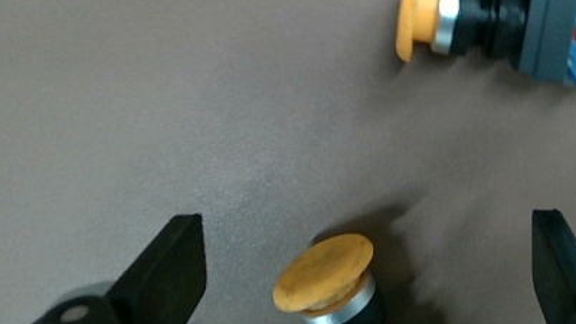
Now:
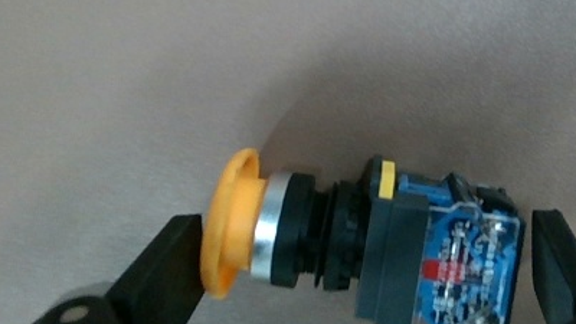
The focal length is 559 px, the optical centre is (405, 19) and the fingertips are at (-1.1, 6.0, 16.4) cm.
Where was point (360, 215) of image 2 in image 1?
out of view
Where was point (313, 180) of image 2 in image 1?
out of view
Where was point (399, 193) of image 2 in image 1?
out of view
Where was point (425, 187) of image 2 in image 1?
out of view
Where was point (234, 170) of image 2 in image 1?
out of view
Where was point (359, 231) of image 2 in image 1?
[521, 9]
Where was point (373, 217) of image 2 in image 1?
out of view
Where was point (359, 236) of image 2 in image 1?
[522, 13]
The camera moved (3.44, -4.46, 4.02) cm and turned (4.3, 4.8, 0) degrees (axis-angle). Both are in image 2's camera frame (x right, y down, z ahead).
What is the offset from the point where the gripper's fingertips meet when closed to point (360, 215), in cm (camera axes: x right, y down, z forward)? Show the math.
In image 1: out of view, so can't triangulate
Estimated depth ~ 14.6 cm
Right of the camera = (x - centre x) * depth / focal length = (360 - 405) * 14.6 / 559 = -1.2 cm
Down from the camera = (y - centre y) * depth / focal length = (215 - 19) * 14.6 / 559 = 5.1 cm
From the fingertips = (right, down, depth) - fingertips = (-1.2, 5.1, 14.6) - (-1.1, 6.0, 16.4) = (-0.1, -0.9, -1.8) cm
Is that point where the fingertips would close? maybe
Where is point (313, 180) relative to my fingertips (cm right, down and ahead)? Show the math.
In image 1: out of view, so can't triangulate
Estimated depth ~ 15.2 cm
Right of the camera = (x - centre x) * depth / focal length = (313 - 405) * 15.2 / 559 = -2.5 cm
Down from the camera = (y - centre y) * depth / focal length = (180 - 19) * 15.2 / 559 = 4.4 cm
From the fingertips = (right, down, depth) - fingertips = (-2.5, 4.4, 15.2) - (-1.1, 6.0, 16.4) = (-1.4, -1.6, -1.2) cm
Is that point where the fingertips would close? maybe
